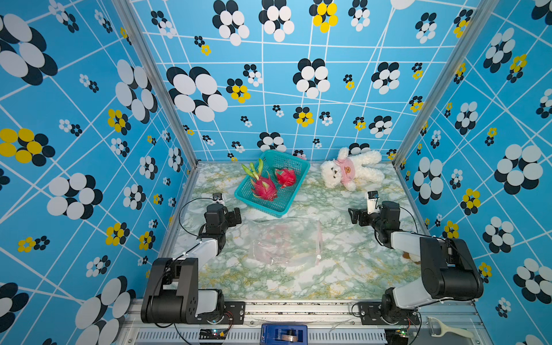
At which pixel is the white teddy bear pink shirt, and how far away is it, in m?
(348, 168), 1.078 m
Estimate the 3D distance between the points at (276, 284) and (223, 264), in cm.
23.1
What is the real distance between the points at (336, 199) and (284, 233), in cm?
32.5
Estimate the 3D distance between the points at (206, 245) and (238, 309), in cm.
32.5
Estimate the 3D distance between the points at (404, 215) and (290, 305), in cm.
66.3
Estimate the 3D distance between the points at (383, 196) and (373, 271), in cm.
39.7
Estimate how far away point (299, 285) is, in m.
0.815
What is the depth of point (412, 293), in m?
0.570
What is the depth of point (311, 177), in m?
1.161
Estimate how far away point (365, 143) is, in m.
1.175
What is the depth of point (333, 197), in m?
1.078
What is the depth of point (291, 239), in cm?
93.5
